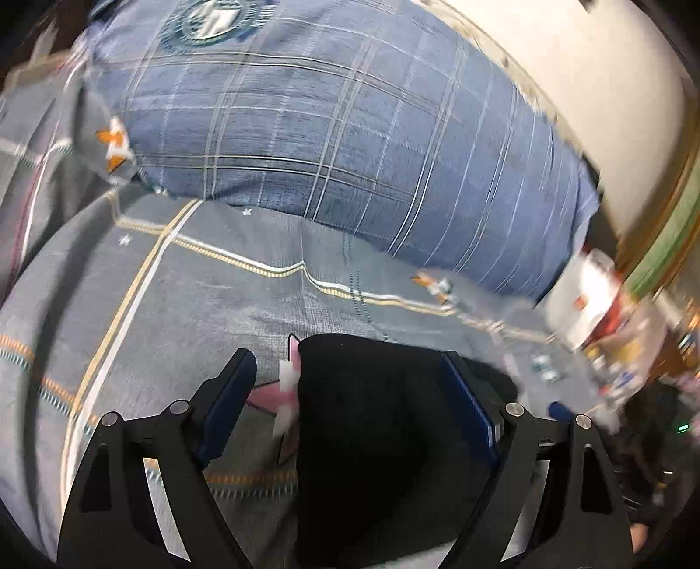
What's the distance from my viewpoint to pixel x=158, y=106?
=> Pixel x=158, y=106 sits about 22.7 cm away.
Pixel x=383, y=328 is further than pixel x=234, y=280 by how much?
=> 3.7 cm more distance.
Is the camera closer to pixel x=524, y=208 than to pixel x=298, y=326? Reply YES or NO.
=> NO
